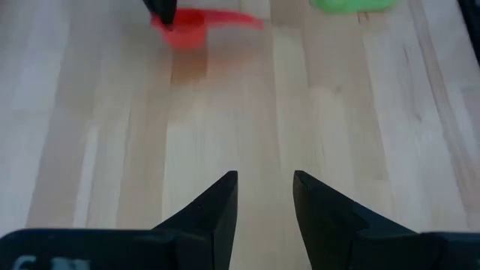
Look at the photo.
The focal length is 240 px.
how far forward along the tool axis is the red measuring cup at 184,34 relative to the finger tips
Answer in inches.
9.5 in

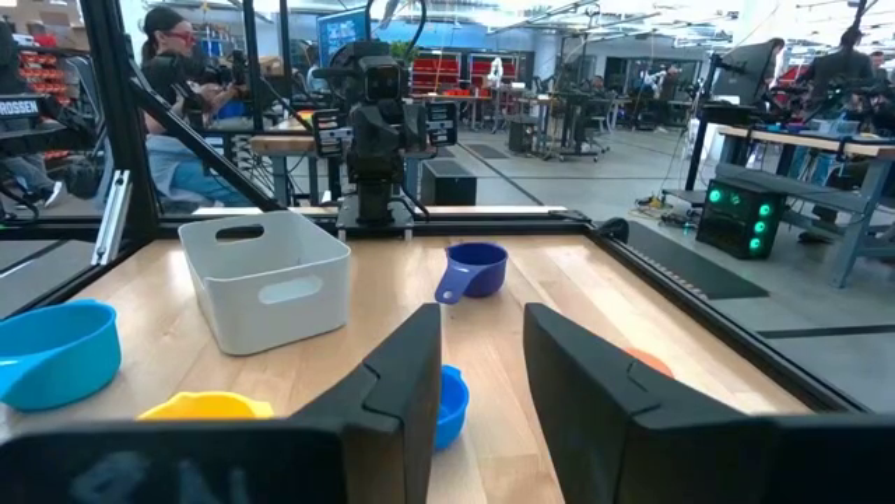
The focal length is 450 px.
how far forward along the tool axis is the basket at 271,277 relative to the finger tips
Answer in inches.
10.9 in

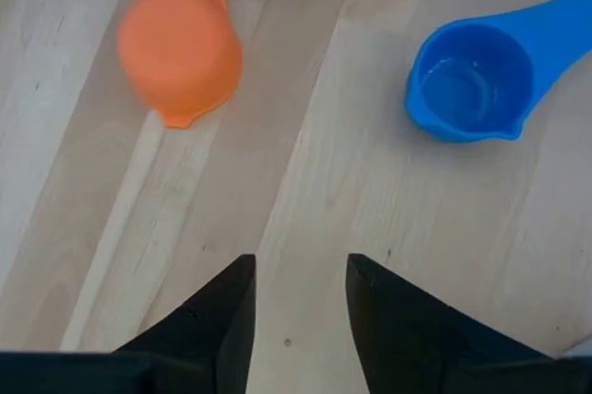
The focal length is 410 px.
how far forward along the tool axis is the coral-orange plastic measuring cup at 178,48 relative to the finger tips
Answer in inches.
6.5 in

